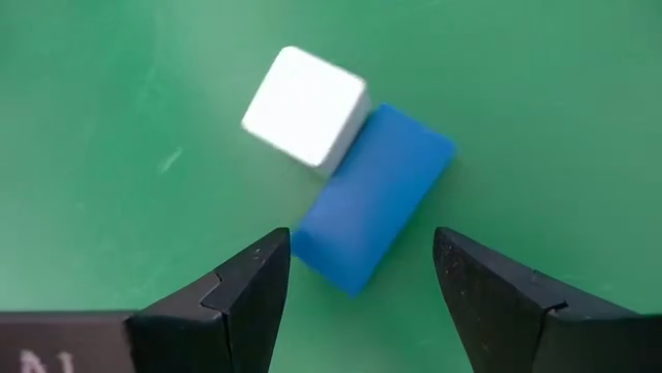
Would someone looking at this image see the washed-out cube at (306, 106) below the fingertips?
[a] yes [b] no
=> b
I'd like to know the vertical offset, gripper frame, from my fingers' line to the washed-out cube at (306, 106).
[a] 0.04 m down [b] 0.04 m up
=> b
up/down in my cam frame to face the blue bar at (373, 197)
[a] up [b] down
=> a
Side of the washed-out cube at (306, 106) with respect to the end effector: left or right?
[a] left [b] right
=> a
